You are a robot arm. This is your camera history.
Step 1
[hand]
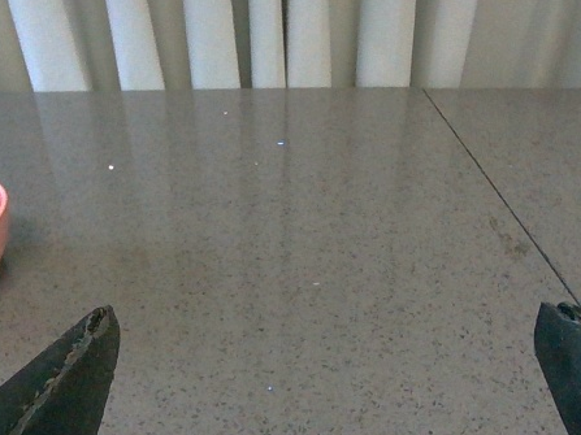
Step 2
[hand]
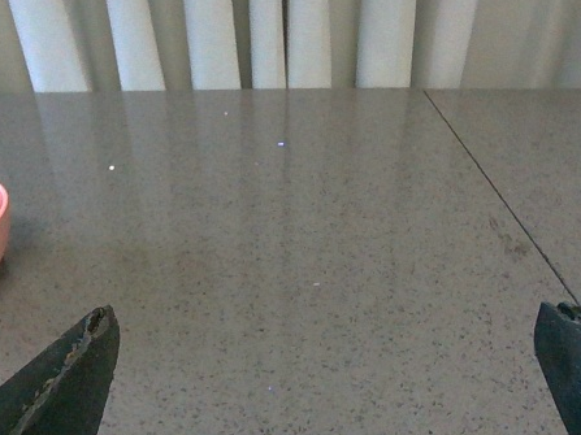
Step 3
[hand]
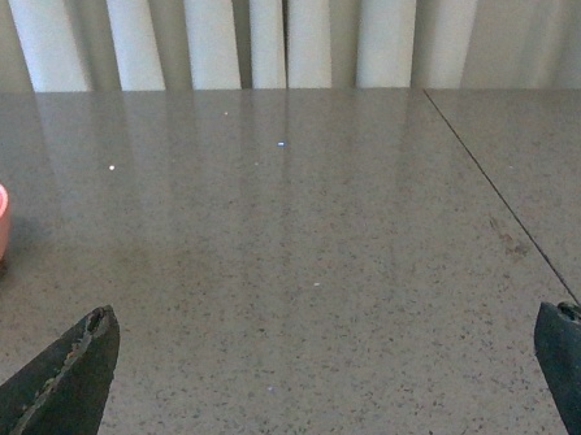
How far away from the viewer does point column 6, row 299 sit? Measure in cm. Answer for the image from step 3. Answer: 34.6 cm from the camera.
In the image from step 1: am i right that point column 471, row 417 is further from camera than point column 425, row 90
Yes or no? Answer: no
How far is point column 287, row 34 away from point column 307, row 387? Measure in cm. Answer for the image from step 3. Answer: Somewhere around 52.3 cm.
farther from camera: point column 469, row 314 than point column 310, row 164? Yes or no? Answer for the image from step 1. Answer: no
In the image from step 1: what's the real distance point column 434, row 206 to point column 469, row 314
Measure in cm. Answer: 13.5 cm
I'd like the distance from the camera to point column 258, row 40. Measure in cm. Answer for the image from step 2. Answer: Roughly 68.2 cm.
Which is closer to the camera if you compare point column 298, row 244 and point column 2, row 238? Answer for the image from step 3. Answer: Point column 2, row 238 is closest.
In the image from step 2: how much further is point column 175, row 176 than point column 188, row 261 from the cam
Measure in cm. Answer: That's about 11.7 cm.
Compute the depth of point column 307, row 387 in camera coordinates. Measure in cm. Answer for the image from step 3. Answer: 28.9 cm, roughly.
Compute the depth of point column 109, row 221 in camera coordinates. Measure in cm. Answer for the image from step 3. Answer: Somewhere near 43.2 cm.
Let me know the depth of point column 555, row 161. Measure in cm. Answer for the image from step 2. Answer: Roughly 53.0 cm.
